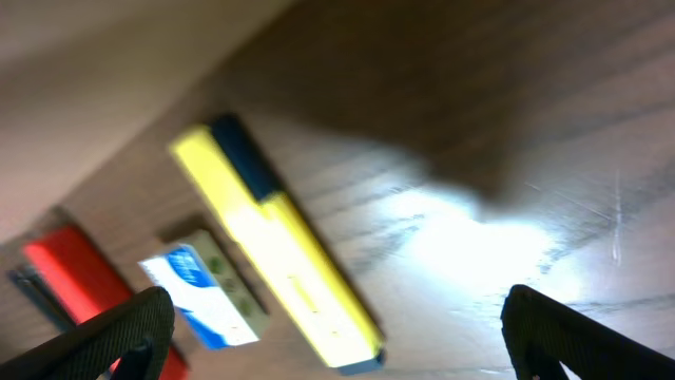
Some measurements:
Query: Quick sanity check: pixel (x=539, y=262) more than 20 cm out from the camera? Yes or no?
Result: No.
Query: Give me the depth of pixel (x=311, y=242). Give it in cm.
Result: About 12.8 cm.
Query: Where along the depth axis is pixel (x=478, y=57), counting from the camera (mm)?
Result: About 98 mm.
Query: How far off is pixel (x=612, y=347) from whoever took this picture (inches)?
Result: About 2.4 in.
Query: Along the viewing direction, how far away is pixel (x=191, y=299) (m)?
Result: About 0.145 m.
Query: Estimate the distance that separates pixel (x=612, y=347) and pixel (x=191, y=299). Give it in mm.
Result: About 140 mm.
